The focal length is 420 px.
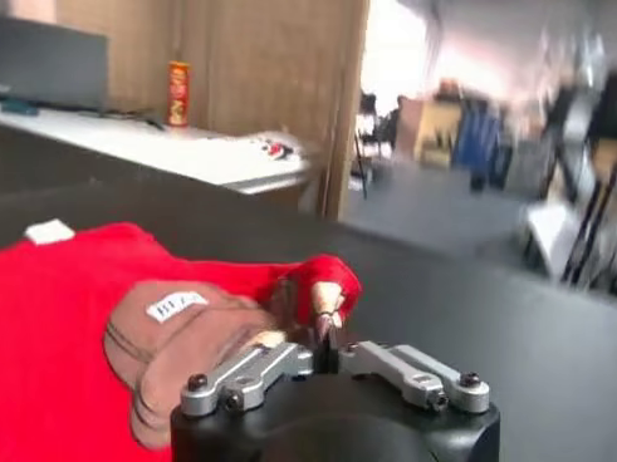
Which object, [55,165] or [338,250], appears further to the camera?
[55,165]

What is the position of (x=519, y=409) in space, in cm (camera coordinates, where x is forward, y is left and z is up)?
(26.8, -13.7, -11.6)

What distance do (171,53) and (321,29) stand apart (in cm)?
85.8

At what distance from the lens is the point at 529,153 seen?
5.632 m

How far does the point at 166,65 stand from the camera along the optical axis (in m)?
1.899

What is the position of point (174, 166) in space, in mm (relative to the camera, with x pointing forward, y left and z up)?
(837, 274, 131)

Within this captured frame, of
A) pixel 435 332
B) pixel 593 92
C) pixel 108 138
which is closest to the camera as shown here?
pixel 435 332

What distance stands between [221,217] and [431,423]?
43.7cm

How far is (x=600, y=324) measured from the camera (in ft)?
1.309

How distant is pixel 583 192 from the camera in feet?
10.937

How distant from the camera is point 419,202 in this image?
4586 millimetres

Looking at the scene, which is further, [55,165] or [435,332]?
[55,165]

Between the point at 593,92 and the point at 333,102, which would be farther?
the point at 593,92

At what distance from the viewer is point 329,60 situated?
4.596ft

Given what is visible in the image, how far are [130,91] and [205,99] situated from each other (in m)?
0.540

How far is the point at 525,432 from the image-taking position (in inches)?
9.79

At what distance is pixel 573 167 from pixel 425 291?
138.24 inches

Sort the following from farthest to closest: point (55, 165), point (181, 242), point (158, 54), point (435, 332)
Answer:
point (158, 54) → point (55, 165) → point (181, 242) → point (435, 332)

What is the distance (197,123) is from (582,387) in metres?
1.529

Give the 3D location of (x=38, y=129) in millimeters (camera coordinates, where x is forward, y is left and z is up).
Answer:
(1005, 669, 250)

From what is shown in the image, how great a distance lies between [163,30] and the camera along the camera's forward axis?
6.053ft

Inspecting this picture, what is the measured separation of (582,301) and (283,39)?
127.4 cm

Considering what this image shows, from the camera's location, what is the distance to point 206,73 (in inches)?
60.05
